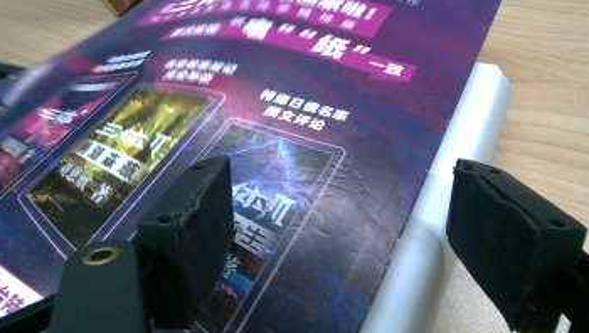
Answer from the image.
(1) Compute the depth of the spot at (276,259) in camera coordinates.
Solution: around 90 millimetres
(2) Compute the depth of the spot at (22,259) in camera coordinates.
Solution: around 100 millimetres
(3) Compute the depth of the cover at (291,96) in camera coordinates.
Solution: around 132 millimetres
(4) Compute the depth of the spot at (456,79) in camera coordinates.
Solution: around 139 millimetres
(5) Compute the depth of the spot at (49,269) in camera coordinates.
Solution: around 97 millimetres
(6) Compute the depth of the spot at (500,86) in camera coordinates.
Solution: around 142 millimetres
